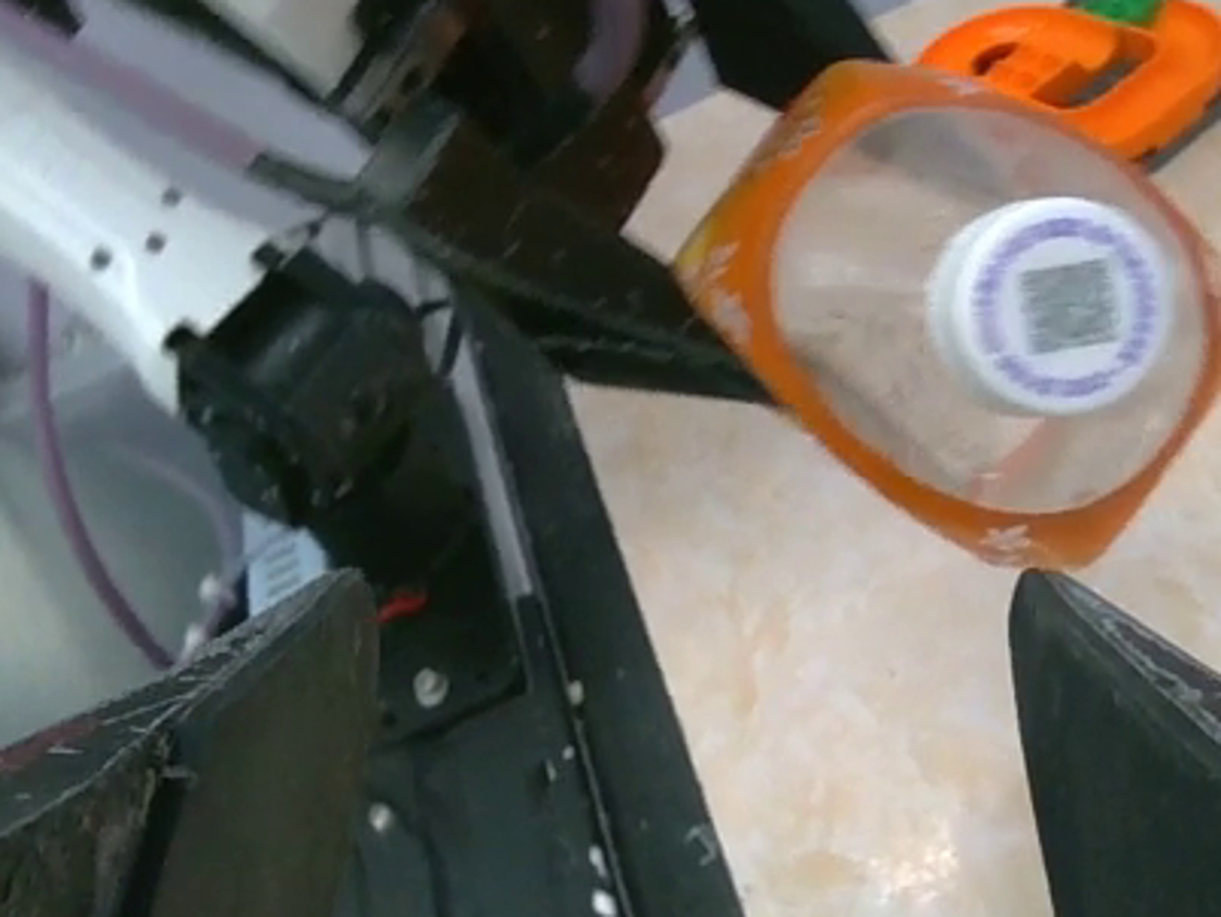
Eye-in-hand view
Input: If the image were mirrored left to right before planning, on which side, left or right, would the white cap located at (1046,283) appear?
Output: left
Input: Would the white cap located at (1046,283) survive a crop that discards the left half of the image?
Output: yes
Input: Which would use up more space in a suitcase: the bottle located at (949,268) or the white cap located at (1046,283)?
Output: the bottle
